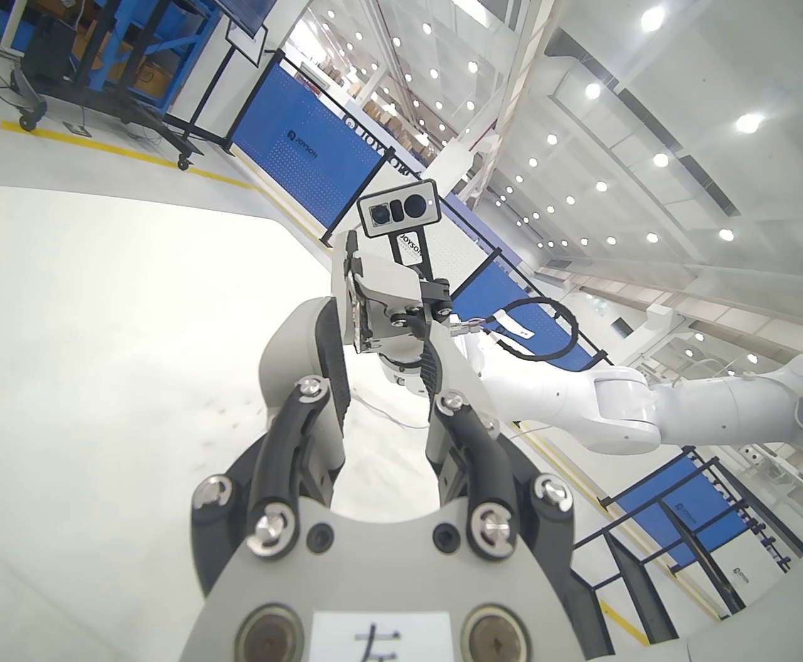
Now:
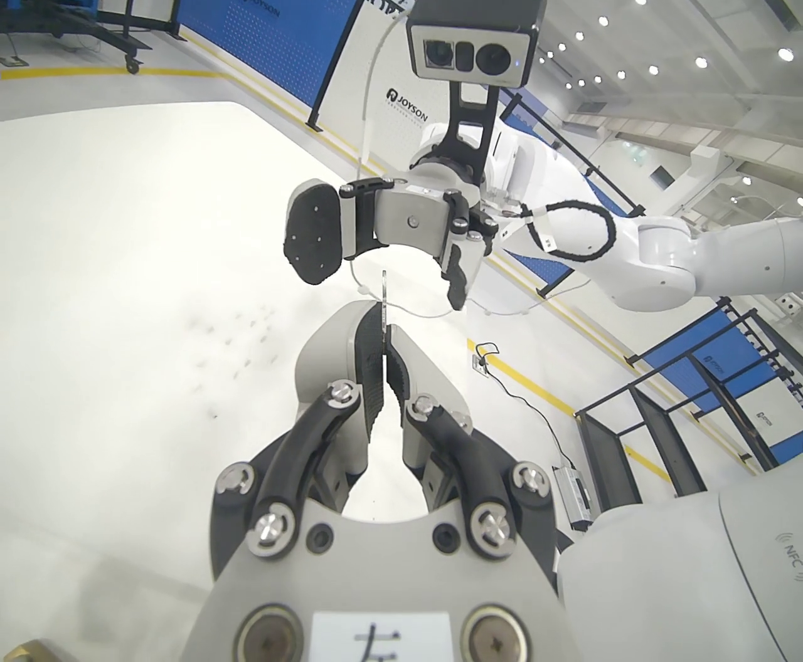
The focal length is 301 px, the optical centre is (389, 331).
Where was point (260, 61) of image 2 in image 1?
[292, 185]
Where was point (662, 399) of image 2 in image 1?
[637, 548]
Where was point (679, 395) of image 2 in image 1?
[653, 545]
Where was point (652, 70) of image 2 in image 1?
[610, 240]
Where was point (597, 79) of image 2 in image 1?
[564, 242]
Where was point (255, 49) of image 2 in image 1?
[290, 176]
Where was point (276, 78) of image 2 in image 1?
[302, 201]
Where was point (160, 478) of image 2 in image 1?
[142, 554]
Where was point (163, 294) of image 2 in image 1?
[185, 371]
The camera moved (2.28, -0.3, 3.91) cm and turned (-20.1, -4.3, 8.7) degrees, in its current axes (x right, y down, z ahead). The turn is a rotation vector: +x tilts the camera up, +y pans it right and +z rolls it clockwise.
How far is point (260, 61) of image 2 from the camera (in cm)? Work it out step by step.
Same point in image 1: (292, 185)
Lens distortion: too large to triangulate
Estimated depth ≈ 251.9 cm
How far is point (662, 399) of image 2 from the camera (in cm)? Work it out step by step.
Same point in image 1: (637, 548)
Lens distortion: too large to triangulate
Estimated depth ≈ 374.0 cm
